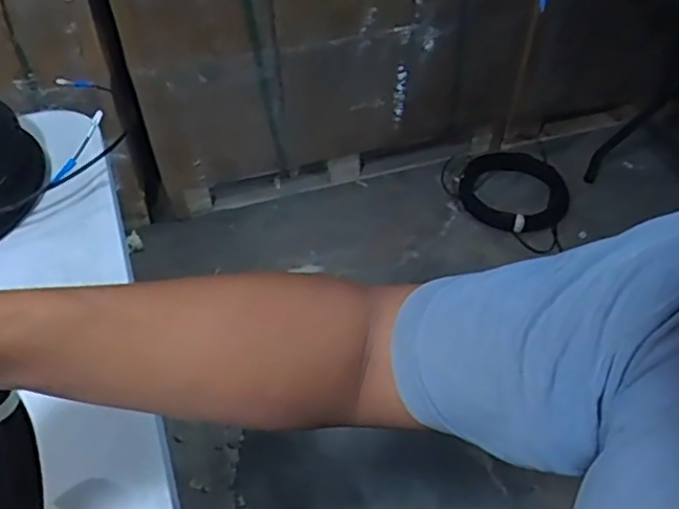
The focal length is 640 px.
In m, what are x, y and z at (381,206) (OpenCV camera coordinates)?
(0.116, -0.130, 1.755)

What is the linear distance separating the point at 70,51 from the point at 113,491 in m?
1.098

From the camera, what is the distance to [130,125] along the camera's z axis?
4.958 ft

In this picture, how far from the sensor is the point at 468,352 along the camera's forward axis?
329 mm

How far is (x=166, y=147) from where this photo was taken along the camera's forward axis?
63.35 inches

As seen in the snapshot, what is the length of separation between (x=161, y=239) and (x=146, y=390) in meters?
1.417

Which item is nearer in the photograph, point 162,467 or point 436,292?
point 436,292

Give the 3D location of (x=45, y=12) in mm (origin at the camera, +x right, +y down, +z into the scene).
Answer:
(-582, -480, 1273)

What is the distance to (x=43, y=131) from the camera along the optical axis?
0.853m

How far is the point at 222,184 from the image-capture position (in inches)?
69.13

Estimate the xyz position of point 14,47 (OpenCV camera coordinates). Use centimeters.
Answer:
(-67.0, -42.6, 132.5)

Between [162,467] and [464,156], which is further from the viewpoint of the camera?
[464,156]

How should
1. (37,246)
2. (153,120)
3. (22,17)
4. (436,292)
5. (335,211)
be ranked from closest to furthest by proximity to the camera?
(436,292) < (37,246) < (22,17) < (153,120) < (335,211)

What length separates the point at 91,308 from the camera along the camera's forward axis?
12.08 inches

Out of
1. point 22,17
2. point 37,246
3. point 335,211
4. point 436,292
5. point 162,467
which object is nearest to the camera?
point 436,292

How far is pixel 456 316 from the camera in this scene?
33.9cm

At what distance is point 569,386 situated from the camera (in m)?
0.296

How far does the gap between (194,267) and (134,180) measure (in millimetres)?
268

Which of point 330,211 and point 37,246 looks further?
point 330,211

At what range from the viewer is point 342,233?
167.9 centimetres

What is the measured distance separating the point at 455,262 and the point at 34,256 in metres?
1.129

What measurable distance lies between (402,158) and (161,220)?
69.4cm

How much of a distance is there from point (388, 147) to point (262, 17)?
543 mm
